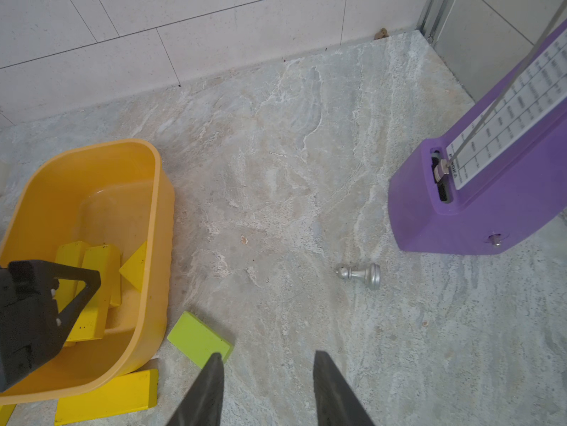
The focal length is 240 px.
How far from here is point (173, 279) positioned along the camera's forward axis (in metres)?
0.267

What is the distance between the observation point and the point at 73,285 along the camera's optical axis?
0.233 meters

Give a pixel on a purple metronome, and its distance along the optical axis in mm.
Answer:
(490, 185), 185 mm

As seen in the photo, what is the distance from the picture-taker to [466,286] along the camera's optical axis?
9.75 inches

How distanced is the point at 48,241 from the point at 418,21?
0.662m

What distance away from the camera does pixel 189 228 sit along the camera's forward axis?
0.295 meters

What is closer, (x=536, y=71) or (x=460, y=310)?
(x=536, y=71)

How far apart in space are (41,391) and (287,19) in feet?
1.746

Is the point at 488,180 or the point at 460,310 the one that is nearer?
the point at 488,180

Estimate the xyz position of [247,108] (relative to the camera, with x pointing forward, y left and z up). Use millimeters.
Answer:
(383, 60, 153)

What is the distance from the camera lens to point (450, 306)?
240 mm

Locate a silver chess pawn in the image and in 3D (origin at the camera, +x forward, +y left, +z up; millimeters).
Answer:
(360, 274), at (245, -77, -59)

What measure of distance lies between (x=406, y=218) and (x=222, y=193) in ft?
0.722

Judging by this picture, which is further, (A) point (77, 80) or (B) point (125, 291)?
(A) point (77, 80)

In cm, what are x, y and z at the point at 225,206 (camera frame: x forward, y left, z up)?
(30.6, 7.6, 0.7)

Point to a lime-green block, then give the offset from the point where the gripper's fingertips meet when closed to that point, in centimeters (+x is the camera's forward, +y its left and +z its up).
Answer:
(199, 338), offset (13.1, 7.7, -6.0)

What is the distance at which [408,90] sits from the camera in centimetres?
37.5

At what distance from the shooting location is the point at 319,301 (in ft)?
0.814

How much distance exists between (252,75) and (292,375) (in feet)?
1.375

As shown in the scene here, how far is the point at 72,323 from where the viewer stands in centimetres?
19.1
